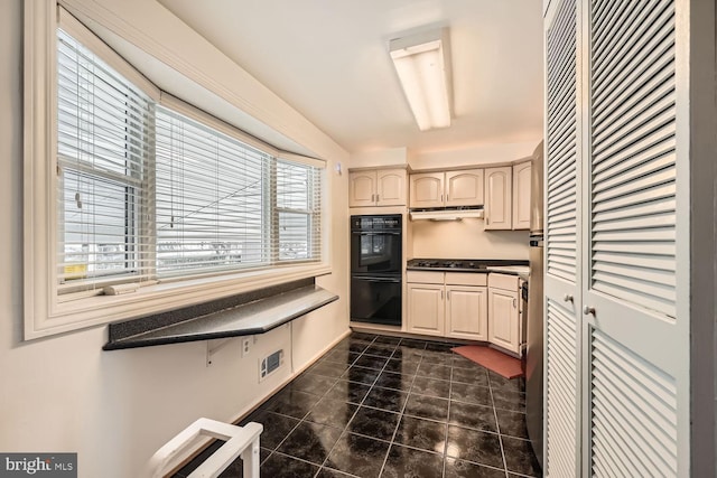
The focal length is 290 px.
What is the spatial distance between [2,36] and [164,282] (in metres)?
1.17

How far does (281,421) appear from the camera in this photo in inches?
76.7

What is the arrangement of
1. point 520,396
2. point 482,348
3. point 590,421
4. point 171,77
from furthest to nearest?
point 482,348 > point 520,396 > point 171,77 > point 590,421

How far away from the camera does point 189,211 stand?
181 cm

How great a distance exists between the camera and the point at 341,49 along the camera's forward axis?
178 centimetres

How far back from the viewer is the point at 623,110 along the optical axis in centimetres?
66

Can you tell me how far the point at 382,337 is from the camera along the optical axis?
365 cm

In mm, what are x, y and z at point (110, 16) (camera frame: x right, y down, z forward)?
(-1043, -937, 1209)

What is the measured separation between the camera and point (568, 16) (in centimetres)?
98

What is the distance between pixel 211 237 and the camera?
197 cm

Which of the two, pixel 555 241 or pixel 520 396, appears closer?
pixel 555 241

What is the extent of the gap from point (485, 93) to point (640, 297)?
85.0 inches

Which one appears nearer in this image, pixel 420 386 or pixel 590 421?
pixel 590 421

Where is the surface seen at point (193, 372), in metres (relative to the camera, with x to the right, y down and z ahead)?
(-0.94, 0.76, 1.64)

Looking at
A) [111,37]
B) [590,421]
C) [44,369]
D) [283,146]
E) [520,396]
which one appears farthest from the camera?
[283,146]

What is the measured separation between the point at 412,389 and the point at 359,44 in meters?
2.52

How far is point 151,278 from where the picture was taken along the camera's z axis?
160 centimetres

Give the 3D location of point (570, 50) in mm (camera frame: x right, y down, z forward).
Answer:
(709, -629, 961)

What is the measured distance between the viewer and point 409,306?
357 centimetres

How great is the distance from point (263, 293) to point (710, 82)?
2.24 meters

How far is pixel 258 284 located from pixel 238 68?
4.87 feet

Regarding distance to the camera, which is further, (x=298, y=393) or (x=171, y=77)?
(x=298, y=393)

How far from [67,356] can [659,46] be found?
1933 mm
